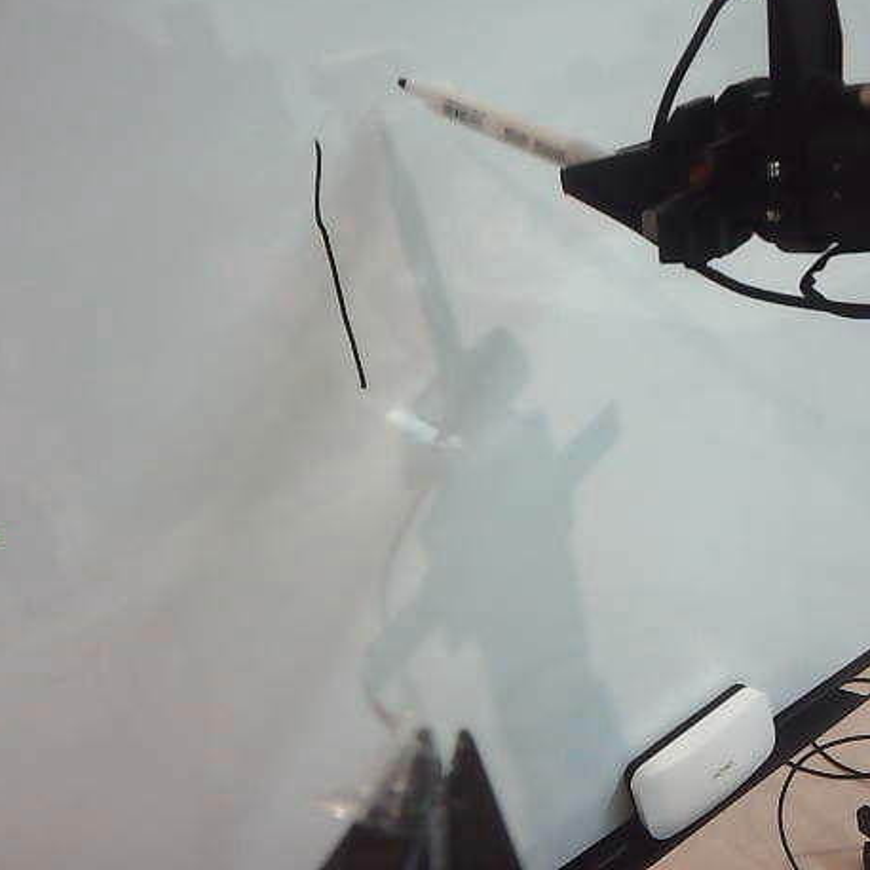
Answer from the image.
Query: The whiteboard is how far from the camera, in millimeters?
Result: Around 574 mm.
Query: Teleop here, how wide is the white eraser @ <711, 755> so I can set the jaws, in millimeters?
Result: Around 62 mm.
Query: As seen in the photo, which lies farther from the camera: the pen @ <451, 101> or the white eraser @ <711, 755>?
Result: The white eraser.
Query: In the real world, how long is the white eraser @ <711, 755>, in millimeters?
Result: Around 131 mm.
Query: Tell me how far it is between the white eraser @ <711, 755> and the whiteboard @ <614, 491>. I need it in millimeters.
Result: Around 223 mm.
